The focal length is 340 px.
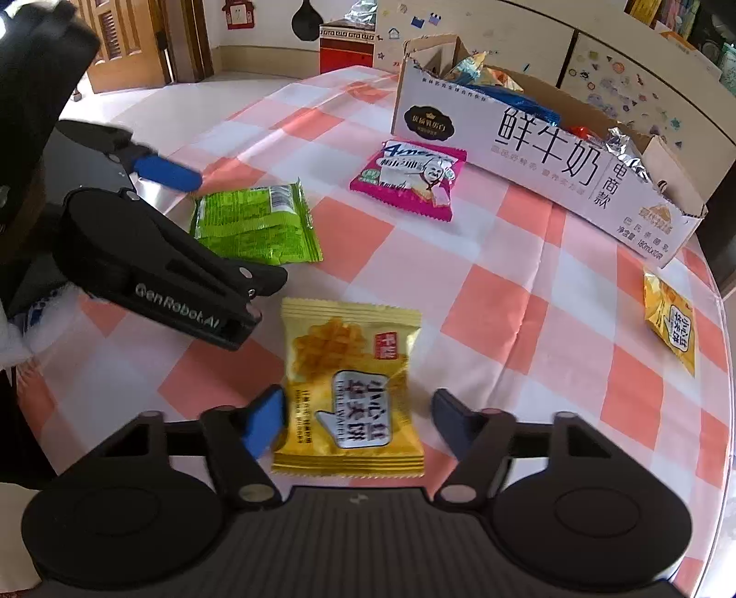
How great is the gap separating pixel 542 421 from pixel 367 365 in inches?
3.89

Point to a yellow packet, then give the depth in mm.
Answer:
[349, 386], 133 mm

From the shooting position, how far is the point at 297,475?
12.0 centimetres

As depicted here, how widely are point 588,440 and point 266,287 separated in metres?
0.157

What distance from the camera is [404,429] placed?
128 millimetres

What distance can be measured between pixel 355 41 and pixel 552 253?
2.035 feet

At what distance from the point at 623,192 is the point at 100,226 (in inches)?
12.43

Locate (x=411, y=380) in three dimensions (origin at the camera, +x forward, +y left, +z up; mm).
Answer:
(163, -26, -33)

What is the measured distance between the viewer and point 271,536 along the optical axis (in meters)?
0.045

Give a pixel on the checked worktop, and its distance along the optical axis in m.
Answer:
(529,322), 0.181 m

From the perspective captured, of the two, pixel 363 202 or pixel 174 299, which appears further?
pixel 363 202

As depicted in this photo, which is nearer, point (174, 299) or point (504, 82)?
point (174, 299)

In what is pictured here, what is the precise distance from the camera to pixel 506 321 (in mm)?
181

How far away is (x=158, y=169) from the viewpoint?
0.170 meters

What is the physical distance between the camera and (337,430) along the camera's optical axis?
126 mm

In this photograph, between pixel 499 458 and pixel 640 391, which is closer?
pixel 499 458

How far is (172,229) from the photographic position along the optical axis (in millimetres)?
123

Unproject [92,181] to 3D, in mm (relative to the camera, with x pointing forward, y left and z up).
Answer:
(103, 112, 55)

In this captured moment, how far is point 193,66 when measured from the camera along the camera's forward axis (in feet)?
3.118

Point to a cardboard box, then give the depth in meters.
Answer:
(543,152), 0.210 meters
